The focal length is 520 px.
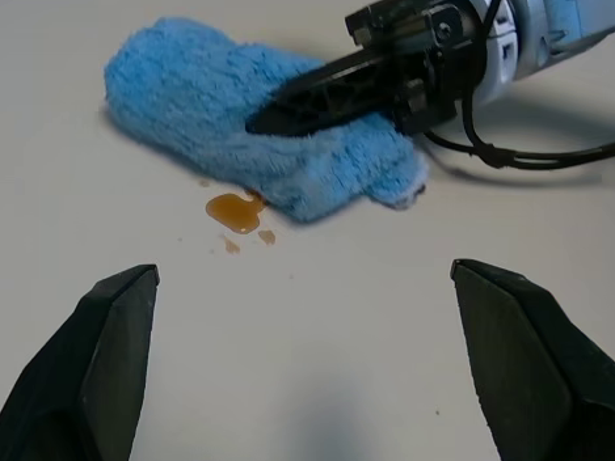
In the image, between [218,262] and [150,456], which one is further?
[218,262]

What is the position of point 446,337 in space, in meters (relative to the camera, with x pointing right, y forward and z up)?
(0.062, 0.234, -0.048)

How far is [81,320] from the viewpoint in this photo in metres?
0.092

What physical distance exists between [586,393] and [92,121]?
0.291m

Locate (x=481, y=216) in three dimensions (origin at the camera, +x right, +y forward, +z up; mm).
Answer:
(98, 300, 7)

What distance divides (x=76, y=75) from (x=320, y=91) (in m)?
0.170

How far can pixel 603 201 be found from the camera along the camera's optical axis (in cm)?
33.2

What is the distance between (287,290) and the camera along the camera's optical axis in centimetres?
23.7

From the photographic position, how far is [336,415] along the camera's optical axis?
198 millimetres

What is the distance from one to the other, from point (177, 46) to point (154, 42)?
0.045 feet

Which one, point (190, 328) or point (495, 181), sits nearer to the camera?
point (190, 328)

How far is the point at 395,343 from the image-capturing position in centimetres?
22.6

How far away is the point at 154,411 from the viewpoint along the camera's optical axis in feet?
0.604

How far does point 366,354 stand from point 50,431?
16.1 centimetres

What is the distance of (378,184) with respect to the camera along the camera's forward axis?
0.952ft

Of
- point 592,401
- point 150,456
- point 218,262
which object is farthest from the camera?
point 218,262

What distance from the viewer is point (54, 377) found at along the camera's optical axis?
79 mm

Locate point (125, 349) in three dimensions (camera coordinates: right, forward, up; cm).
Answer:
(-3.6, 9.9, -2.3)

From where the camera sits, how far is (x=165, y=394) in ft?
0.622

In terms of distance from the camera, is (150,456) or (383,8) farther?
(383,8)

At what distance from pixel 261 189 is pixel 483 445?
0.157 metres

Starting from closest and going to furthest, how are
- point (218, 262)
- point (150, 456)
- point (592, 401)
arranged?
point (592, 401) → point (150, 456) → point (218, 262)

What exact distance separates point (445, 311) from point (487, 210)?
86mm
